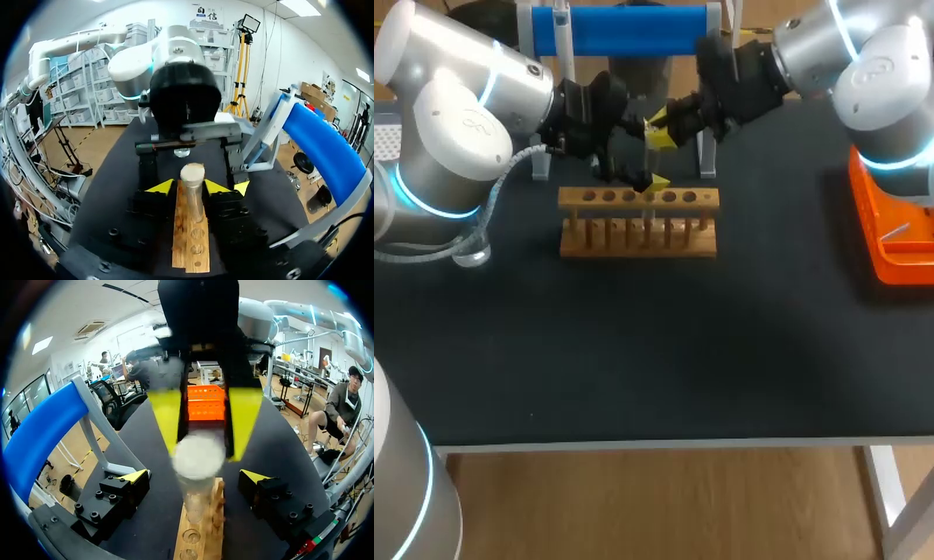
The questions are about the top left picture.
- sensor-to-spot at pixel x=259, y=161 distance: 0.40 m
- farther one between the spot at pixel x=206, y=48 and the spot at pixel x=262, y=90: The spot at pixel x=262, y=90
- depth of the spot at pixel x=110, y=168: 0.36 m
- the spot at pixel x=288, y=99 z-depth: 0.17 m
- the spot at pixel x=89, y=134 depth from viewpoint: 1.86 m
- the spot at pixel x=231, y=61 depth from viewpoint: 1.63 m
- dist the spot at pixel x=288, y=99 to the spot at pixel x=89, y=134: 2.76 m
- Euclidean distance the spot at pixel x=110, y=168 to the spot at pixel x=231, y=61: 2.07 m
